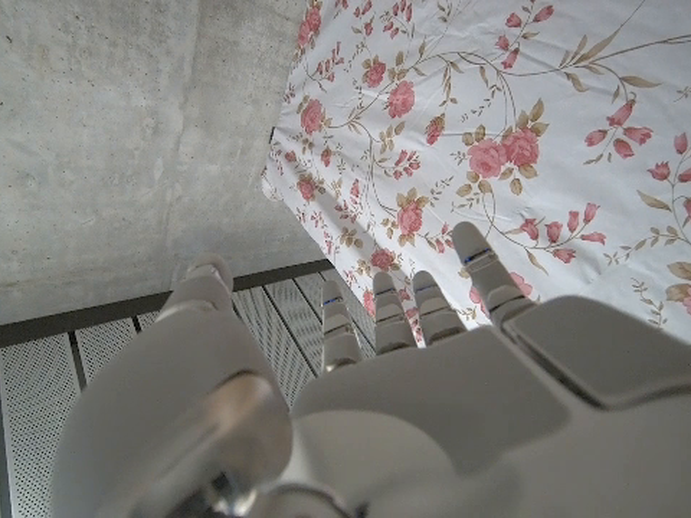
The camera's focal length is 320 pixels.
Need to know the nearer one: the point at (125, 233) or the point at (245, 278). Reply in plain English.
The nearer to the camera, of the point at (125, 233) and the point at (245, 278), is the point at (125, 233).
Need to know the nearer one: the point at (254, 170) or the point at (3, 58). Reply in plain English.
The nearer to the camera, of the point at (254, 170) and the point at (3, 58), is the point at (3, 58).
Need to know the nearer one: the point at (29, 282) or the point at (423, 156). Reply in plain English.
The nearer to the camera, of the point at (29, 282) and the point at (423, 156), is the point at (423, 156).
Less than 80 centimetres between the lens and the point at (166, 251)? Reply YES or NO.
NO.
